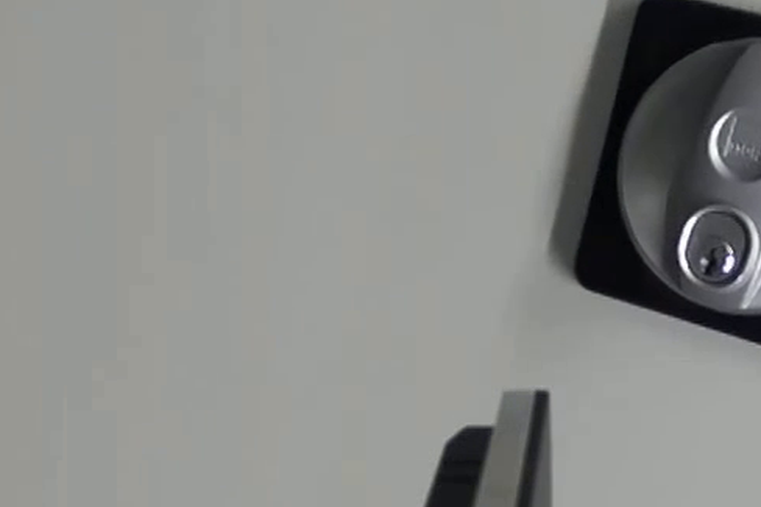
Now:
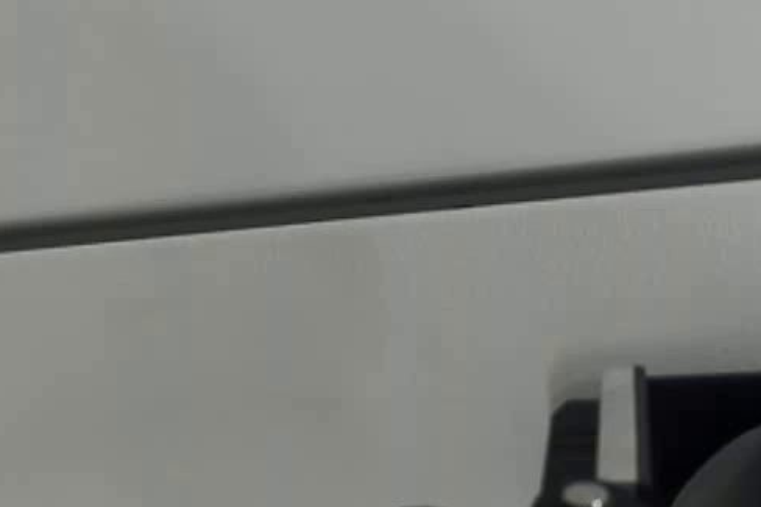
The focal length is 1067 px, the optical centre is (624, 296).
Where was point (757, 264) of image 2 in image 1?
out of view
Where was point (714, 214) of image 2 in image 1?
out of view
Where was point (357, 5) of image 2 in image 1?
out of view
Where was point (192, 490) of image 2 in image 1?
out of view
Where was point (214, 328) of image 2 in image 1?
out of view
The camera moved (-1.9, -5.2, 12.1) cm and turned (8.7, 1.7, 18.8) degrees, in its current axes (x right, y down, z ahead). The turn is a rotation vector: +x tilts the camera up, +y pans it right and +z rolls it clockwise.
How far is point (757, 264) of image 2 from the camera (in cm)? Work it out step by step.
Match in image 1: out of view, so can't triangulate
Estimated depth: about 18.5 cm
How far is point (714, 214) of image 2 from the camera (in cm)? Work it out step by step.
Match in image 1: out of view, so can't triangulate
Estimated depth: about 18.6 cm
